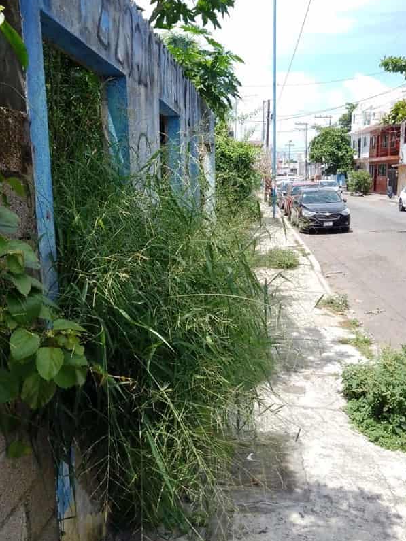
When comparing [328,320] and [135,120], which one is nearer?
[135,120]

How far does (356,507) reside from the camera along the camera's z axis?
127 inches

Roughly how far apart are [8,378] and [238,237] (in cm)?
124

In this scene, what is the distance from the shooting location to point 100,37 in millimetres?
2782

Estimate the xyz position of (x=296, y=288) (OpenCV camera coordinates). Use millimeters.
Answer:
(573, 109, 3227)

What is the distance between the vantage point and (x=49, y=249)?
6.68 ft

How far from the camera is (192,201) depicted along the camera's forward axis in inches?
91.8

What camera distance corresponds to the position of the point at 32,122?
1957mm

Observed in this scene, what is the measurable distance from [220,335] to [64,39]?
1561 millimetres

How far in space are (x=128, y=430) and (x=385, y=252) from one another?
1205 cm

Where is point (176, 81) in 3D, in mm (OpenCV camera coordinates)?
(-260, -1862, 5204)

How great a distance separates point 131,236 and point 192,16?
3.96 m

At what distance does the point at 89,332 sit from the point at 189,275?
0.44 meters

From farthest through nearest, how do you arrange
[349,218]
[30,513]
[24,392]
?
[349,218], [30,513], [24,392]

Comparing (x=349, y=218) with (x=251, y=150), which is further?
(x=349, y=218)

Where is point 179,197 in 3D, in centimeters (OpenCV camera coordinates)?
(-10, -32, 230)

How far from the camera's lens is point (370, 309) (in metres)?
7.76

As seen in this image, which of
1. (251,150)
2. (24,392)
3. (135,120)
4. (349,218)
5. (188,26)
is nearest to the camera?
(24,392)

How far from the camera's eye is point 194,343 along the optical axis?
200 cm

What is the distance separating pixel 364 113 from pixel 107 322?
6362cm

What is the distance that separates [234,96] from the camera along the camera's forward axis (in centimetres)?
752

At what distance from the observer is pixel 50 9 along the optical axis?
217cm

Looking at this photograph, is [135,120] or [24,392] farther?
[135,120]
